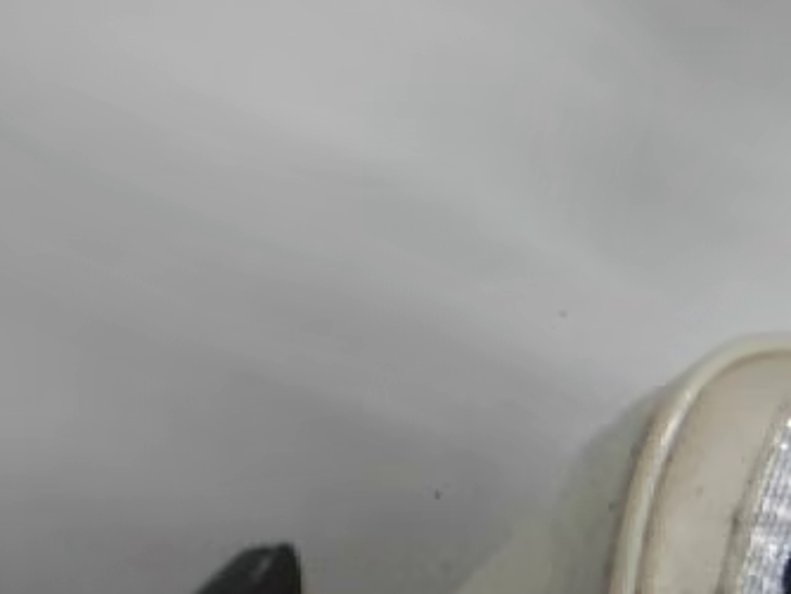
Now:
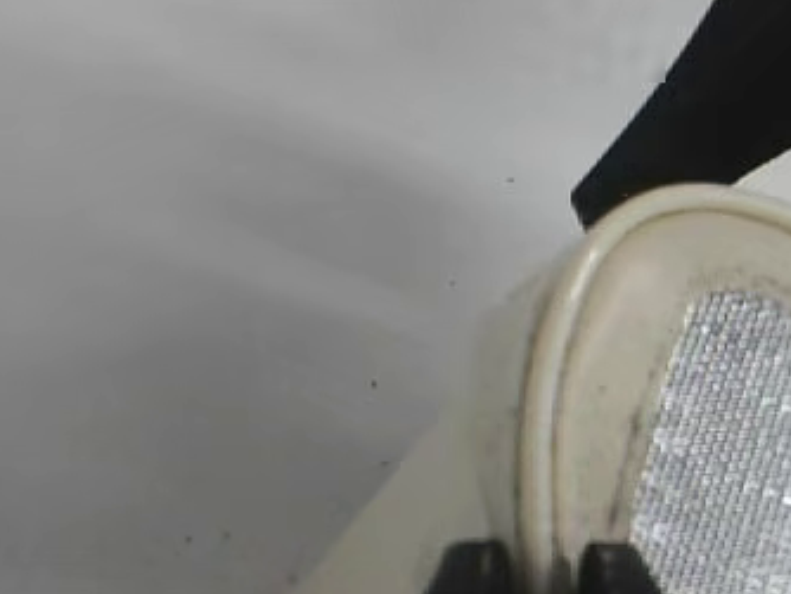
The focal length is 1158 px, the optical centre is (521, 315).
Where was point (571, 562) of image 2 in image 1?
on the gripper
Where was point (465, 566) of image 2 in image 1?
on the gripper
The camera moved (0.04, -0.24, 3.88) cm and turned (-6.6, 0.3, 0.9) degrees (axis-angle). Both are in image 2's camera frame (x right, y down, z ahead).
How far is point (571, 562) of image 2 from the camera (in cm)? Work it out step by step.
In image 1: it moves with the camera, so can't triangulate
Depth by eye ≈ 11.4 cm
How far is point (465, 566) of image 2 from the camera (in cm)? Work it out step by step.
In image 1: it moves with the camera, so can't triangulate
Depth by eye ≈ 10.9 cm
